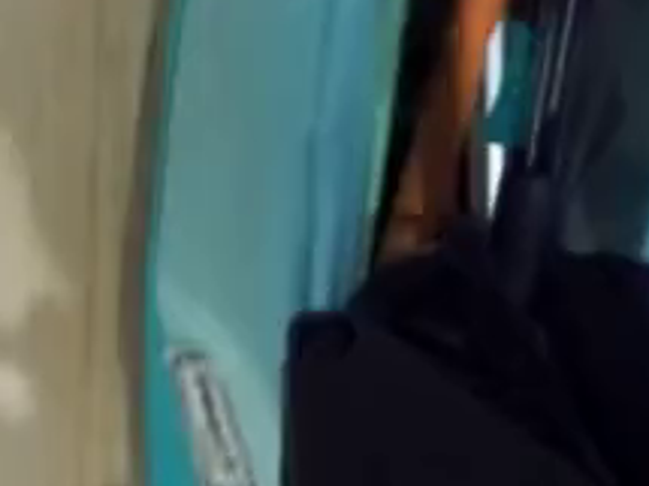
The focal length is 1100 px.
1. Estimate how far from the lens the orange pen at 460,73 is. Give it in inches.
Around 9.4 in.
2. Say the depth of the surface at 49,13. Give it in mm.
Around 258 mm.
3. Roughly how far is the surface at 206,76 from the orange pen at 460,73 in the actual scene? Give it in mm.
Around 58 mm.
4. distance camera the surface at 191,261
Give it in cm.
Around 21.7 cm.
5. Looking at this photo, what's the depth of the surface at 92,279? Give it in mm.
Around 263 mm.
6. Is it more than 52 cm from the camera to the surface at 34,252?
No.
